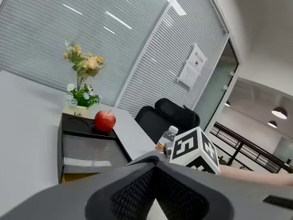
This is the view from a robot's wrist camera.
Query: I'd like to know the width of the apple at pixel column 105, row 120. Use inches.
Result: 3.1 inches, roughly.
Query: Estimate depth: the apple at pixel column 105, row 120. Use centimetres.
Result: The apple at pixel column 105, row 120 sits about 41.1 centimetres away.
